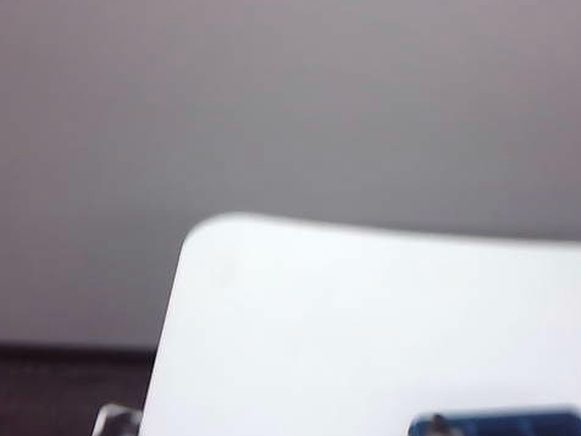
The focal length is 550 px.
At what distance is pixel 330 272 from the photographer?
458 millimetres

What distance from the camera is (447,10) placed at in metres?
0.710

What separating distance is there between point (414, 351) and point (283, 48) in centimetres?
48.9

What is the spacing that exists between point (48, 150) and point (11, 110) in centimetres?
7.4

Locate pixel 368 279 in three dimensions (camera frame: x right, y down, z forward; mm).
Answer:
(64, 50, 454)

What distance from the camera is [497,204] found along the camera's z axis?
2.981 feet

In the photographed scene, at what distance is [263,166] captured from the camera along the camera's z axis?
86.9 centimetres

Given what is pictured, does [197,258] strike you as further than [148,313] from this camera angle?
No

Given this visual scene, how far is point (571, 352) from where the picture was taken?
1.314ft

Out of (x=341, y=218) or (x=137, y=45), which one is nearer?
(x=137, y=45)

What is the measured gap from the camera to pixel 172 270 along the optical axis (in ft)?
3.335

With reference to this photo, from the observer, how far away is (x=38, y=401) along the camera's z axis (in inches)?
45.90

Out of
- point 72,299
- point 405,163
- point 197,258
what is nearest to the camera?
point 197,258

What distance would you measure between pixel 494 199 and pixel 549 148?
119mm

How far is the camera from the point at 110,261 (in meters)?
1.010

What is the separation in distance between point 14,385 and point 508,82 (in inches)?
43.68

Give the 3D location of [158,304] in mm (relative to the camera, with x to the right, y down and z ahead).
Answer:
(-250, 165, 1080)

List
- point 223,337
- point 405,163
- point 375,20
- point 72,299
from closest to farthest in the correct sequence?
point 223,337
point 375,20
point 405,163
point 72,299

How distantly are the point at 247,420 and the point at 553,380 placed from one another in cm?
21.4

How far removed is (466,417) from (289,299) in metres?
0.159

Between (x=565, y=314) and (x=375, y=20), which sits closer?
(x=565, y=314)

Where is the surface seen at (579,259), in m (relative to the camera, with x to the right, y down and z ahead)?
(0.261, 0.038, 0.486)

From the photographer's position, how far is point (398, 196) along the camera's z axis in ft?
2.952
